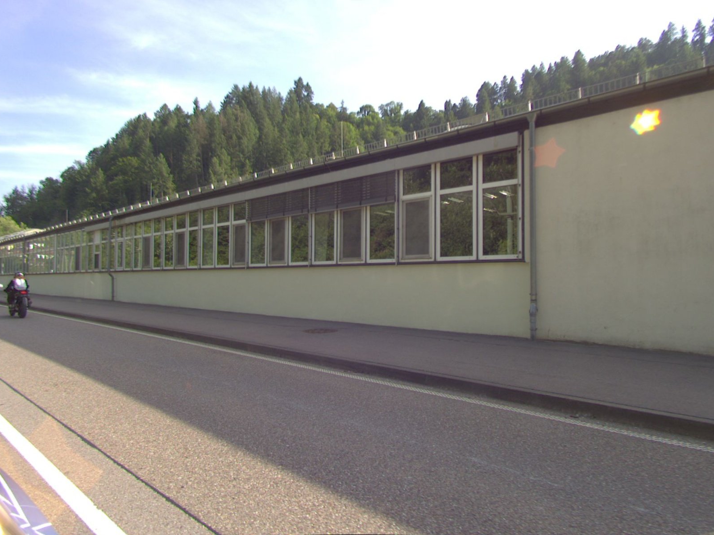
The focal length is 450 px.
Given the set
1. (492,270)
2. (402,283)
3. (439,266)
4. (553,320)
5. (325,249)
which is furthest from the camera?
(325,249)

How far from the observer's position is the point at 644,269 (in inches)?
280

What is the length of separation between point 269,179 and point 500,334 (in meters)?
8.32

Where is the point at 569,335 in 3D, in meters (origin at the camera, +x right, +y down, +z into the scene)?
(3.74, 1.16, 7.80)

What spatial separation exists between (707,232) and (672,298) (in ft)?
3.47

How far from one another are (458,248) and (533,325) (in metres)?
4.53

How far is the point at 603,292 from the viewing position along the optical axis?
24.5 ft

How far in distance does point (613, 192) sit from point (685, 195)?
0.99 meters

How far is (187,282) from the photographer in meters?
16.9

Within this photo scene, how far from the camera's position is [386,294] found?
10594 millimetres

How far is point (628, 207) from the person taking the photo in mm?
7249

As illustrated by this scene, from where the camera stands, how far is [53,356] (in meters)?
8.13

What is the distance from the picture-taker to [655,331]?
695 centimetres

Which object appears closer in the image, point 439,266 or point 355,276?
point 439,266

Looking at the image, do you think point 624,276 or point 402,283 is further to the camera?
point 402,283

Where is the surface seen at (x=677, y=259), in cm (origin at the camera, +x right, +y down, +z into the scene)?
(491, -12, 681)

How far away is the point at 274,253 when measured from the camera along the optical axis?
13436 millimetres

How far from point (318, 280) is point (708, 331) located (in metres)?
8.39

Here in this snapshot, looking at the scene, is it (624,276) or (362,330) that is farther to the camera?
(362,330)

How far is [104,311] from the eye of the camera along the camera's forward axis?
16.4m

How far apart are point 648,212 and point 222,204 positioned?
1219cm

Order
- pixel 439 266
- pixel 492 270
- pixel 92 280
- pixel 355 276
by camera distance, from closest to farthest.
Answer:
pixel 492 270 → pixel 439 266 → pixel 355 276 → pixel 92 280

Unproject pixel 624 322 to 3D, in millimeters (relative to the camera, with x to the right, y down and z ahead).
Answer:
(4374, 866, 7252)
